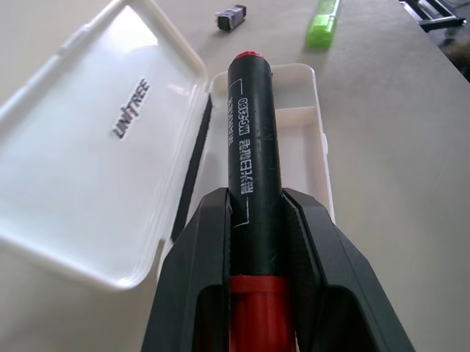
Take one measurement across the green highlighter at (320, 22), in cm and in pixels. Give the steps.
Actual size ≈ 2.4 cm
Edge pixels: (312, 19), (335, 27)
Apparent size = √((335 − 312)² + (27 − 19)²) = 24 px
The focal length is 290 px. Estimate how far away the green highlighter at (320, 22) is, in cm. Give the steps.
Depth = focal length × actual size ÷ apparent size = 290 × 2.4 ÷ 24 = 29.0 cm
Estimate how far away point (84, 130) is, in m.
0.143
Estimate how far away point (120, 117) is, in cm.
16.4
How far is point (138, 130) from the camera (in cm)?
17.2
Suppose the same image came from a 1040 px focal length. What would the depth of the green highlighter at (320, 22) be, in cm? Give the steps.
Depth = focal length × actual size ÷ apparent size = 1040 × 2.4 ÷ 24 = 104.0 cm
